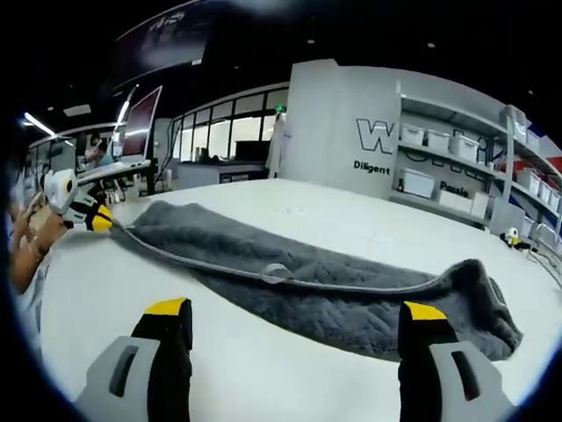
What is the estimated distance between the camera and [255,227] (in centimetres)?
36.5

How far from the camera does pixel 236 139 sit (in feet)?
13.61

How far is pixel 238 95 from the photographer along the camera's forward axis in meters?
3.77

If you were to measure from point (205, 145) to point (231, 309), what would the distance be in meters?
5.72

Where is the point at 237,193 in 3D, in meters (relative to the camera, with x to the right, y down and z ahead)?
(-0.201, -0.096, 0.673)

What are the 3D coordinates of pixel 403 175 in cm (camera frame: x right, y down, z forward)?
(132.4, -51.9, 186.5)

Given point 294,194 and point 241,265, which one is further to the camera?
point 294,194

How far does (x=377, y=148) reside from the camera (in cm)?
224.1

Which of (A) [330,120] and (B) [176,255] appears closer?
(B) [176,255]

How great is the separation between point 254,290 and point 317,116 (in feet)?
9.25

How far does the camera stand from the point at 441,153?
1.40 m

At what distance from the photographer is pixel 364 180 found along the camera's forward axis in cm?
245.4

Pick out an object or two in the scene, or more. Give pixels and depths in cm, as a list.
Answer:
- long grey towel (334, 294): 19.6 cm
- white table (263, 369): 10.9 cm

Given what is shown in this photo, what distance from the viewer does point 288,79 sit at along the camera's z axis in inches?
120.03

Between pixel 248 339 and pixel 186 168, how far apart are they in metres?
2.93

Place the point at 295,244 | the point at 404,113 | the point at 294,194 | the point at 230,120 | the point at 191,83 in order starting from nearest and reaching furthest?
the point at 295,244 → the point at 294,194 → the point at 404,113 → the point at 191,83 → the point at 230,120

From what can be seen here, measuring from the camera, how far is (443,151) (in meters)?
1.44

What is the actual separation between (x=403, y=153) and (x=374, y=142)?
43.4cm
